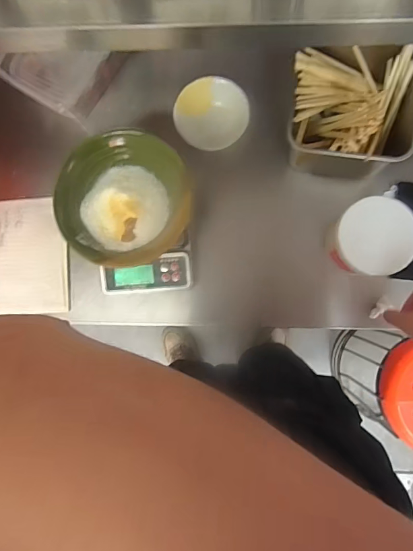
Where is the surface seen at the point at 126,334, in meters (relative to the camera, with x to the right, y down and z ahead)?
(-0.295, 0.218, 1.518)

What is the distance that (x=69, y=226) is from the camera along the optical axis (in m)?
0.607

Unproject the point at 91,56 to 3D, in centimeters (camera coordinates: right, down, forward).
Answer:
(-18.6, -35.6, 63.8)

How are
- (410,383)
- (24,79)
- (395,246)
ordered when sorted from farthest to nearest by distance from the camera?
(410,383) → (24,79) → (395,246)

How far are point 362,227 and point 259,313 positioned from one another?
0.931 metres

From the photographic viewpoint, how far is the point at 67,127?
765mm

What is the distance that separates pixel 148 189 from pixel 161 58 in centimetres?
28.8

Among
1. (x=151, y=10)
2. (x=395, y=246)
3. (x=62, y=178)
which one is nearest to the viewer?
(x=151, y=10)

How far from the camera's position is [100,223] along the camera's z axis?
2.032ft

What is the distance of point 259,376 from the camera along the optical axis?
2.442 ft

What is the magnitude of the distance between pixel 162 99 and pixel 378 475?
0.723m

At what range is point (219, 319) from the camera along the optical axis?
1442mm

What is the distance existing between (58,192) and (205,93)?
293 mm

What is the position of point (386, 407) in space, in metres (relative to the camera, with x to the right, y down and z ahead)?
(0.445, 0.325, 0.964)

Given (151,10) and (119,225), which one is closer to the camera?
(151,10)

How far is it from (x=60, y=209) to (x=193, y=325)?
35.13 inches

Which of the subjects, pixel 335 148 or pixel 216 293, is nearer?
pixel 335 148

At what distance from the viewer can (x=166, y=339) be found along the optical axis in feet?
4.797

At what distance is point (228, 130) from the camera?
0.660m

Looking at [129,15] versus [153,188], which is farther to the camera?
[153,188]

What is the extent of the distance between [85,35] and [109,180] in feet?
0.769

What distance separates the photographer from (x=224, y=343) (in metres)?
1.457

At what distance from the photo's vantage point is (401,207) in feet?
1.726
